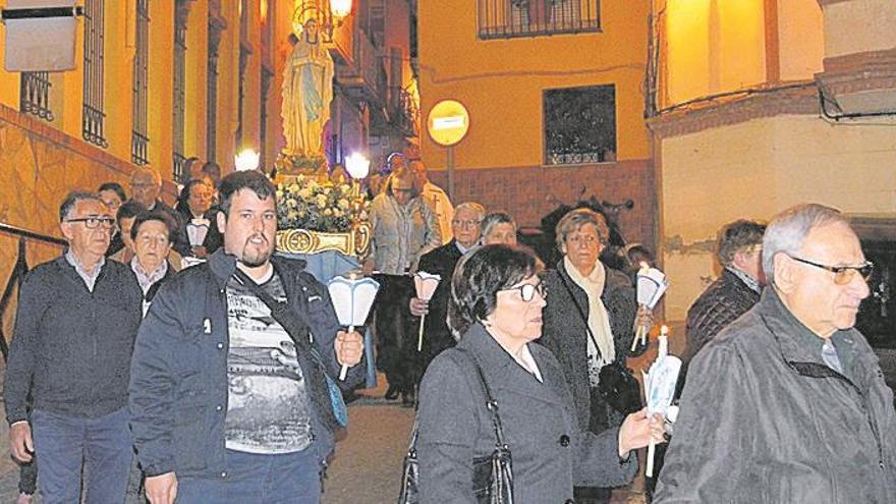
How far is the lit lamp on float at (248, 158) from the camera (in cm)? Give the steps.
Endpoints: (234, 159), (259, 159)
Physical span ~ 24.5 cm
Apparent span = 259 - 234 = 25 px
Focal length ~ 1150 px
Distance = focal length * physical span / apparent span = 1150 * 24.5 / 25 = 1127.0 cm
